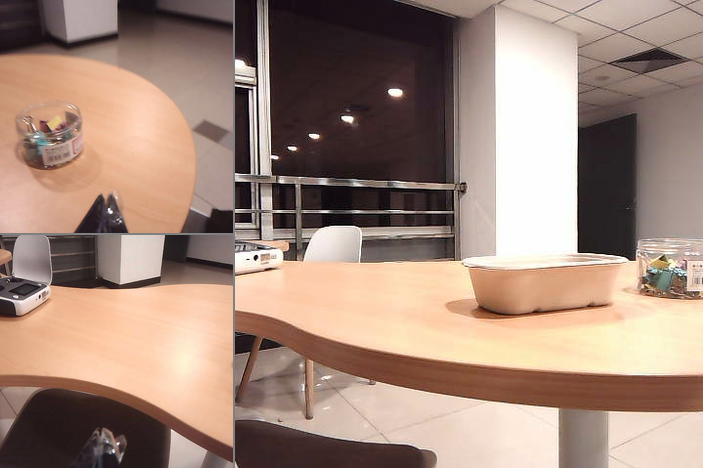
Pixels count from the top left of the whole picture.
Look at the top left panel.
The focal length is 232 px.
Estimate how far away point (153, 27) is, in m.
4.384
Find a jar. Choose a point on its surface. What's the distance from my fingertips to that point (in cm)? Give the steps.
Where the fingertips would meet: pixel (103, 200), depth ≈ 9.6 cm
Jar: pixel (52, 135), depth ≈ 33.7 cm
Ahead = object depth − fingertip depth = 33.7 − 9.6 = 24.1 cm
Right of the fingertips ≈ -9.7 cm
Down from the fingertips ≈ 0.0 cm
Straight-line distance = √(ahead² + right² + down²) = √(24.1² + (-9.7)² + 0.0²) = 26.0 cm
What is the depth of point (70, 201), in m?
0.312
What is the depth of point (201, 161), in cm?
143.9
